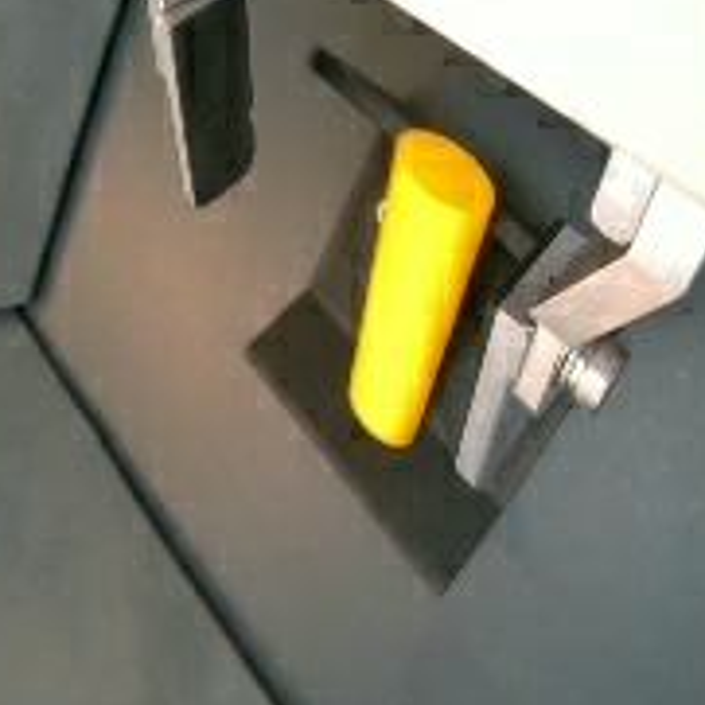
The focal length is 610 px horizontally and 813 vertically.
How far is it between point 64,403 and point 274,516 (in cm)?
16.2

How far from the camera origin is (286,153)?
0.306m

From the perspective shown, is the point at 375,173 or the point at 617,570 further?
the point at 375,173

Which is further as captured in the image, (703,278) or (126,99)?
(126,99)

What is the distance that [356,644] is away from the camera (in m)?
0.303

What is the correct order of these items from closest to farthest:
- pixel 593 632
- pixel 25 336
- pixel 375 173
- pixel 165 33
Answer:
pixel 165 33
pixel 593 632
pixel 375 173
pixel 25 336

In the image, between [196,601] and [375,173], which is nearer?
[375,173]

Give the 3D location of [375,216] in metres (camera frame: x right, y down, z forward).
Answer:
(0.010, -0.046, 0.279)

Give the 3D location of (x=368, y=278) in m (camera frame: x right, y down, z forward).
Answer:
(0.007, -0.025, 0.282)

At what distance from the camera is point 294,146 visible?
0.304 m

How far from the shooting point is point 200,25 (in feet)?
0.469

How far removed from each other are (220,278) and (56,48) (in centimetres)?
14.1

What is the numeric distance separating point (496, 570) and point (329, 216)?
146 mm

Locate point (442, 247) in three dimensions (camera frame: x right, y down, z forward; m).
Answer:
(0.028, -0.024, 0.195)

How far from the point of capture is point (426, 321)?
0.215 meters

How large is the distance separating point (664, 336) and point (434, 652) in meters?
0.144

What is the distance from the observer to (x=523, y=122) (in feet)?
0.841

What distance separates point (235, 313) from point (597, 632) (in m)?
0.207

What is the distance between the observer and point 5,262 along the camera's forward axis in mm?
384

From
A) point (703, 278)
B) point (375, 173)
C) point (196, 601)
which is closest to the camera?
point (703, 278)

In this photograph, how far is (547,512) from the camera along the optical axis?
25.9cm

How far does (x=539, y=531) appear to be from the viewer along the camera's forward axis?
0.260 metres

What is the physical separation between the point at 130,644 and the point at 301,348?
165 millimetres
